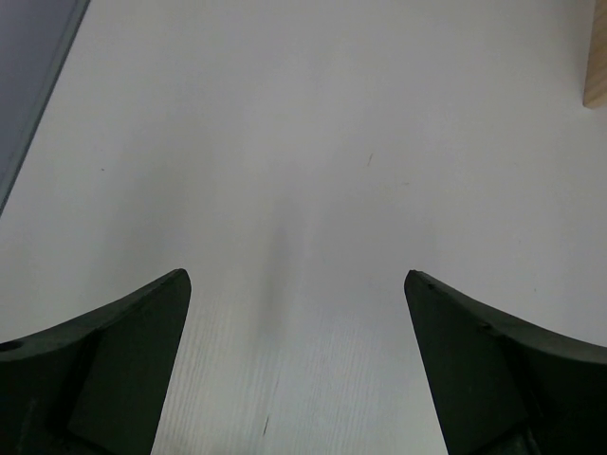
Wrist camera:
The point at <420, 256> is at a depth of 37.3 cm.
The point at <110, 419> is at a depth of 8.6 cm.
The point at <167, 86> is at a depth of 38.5 cm.
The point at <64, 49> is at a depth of 39.0 cm.
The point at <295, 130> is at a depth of 38.9 cm.
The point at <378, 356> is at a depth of 34.7 cm.
